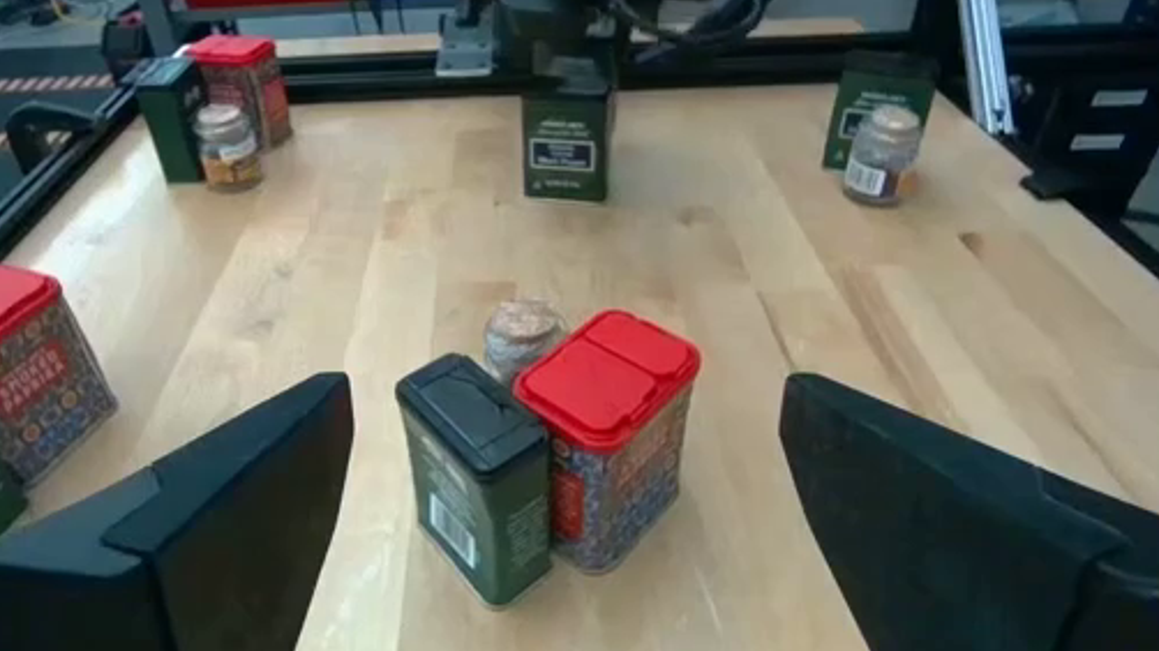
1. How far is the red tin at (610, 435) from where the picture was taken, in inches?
10in.
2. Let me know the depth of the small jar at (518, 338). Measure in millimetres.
331mm.
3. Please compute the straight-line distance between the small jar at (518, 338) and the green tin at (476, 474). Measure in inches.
4in.
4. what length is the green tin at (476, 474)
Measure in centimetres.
10cm.
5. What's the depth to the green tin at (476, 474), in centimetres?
24cm.
